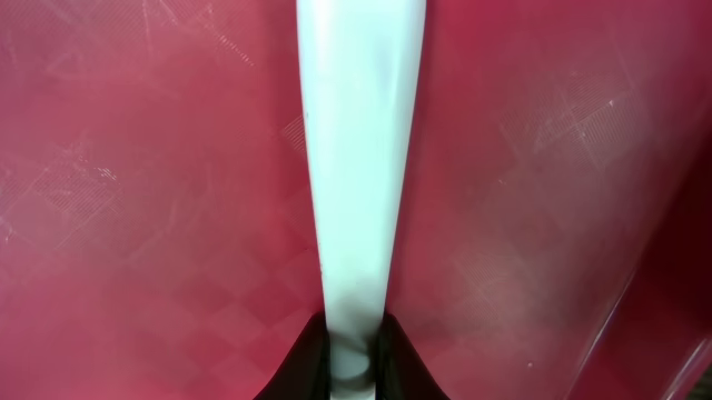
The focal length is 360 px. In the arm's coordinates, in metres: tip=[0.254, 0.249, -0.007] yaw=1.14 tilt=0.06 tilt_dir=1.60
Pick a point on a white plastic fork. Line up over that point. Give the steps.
White plastic fork: pixel (356, 133)
Spot straight below the gripper: (351, 331)
Offset right in the image: about 0.001 m
Offset up in the image: about 0.053 m
Image right, in the arm's axes = (cos(yaw), sin(yaw)) = (cos(1.14), sin(1.14)) = (0.418, 0.909)
Image up, in the arm's axes = (-sin(yaw), cos(yaw)) = (-0.909, 0.418)
Move = offset right * image right + offset up * image up = 0.001 * (0.418, 0.909) + 0.053 * (-0.909, 0.418) = (-0.048, 0.023) m
New position = tip + move = (0.254, 0.249) + (-0.048, 0.023) = (0.206, 0.272) m
Distance to move = sqrt((-0.048)^2 + 0.023^2) = 0.053 m
Lined up before the move (within 0.02 m)? 0.053 >= 0.02, so no
